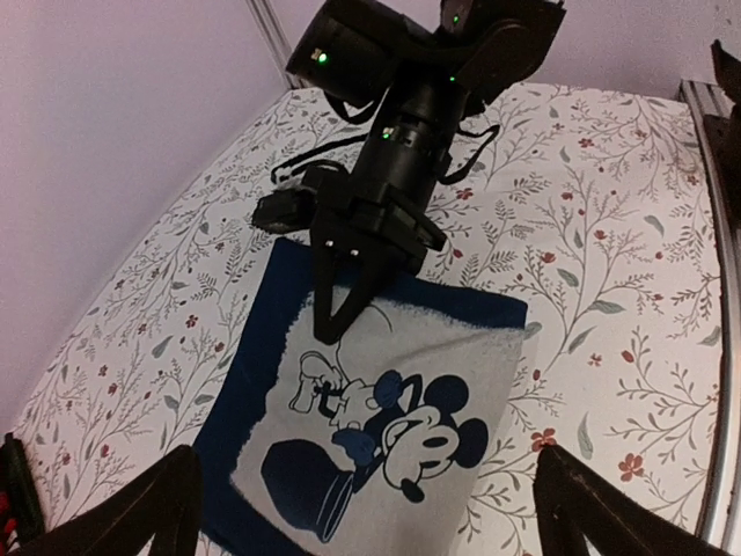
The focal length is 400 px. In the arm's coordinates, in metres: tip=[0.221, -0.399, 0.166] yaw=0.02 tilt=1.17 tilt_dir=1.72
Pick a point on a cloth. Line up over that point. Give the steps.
Cloth: at (343, 448)
Spot straight below the gripper: (439, 517)
Gap right in the picture ~ -0.063 m
Gap up in the picture ~ 0.051 m
Picture right, in the arm's axes = (cos(yaw), sin(yaw)) = (cos(0.02), sin(0.02)) = (1.000, 0.020)
Picture up, in the arm's axes = (-sin(yaw), cos(yaw)) = (-0.020, 1.000)
Move = gap right * picture right + gap up * picture up = -0.063 * (1.000, 0.020) + 0.051 * (-0.020, 1.000) = (-0.064, 0.050) m
New position = tip + move = (0.221, -0.399) + (-0.064, 0.050) = (0.157, -0.349) m
Length of the move = sqrt((-0.064)**2 + 0.050**2) = 0.081 m
Lined up already (within 0.02 m)? 0.081 >= 0.02, so no
